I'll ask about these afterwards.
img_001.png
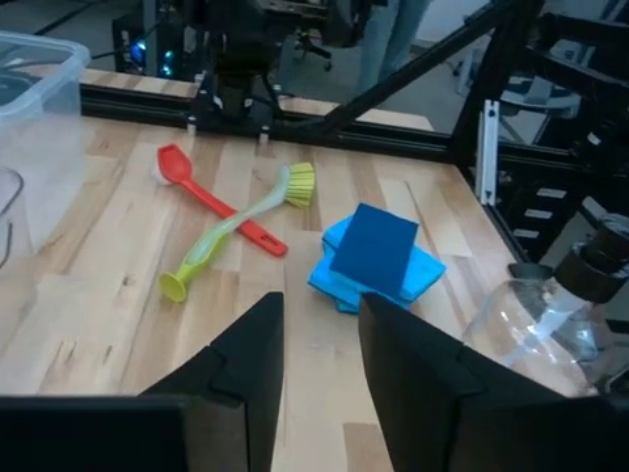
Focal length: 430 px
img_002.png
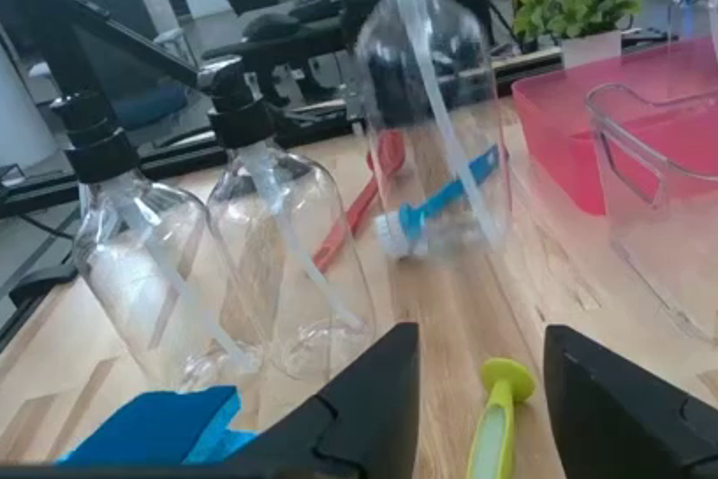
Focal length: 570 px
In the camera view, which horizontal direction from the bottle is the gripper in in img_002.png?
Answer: Right.
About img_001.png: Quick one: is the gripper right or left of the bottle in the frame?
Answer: Left.
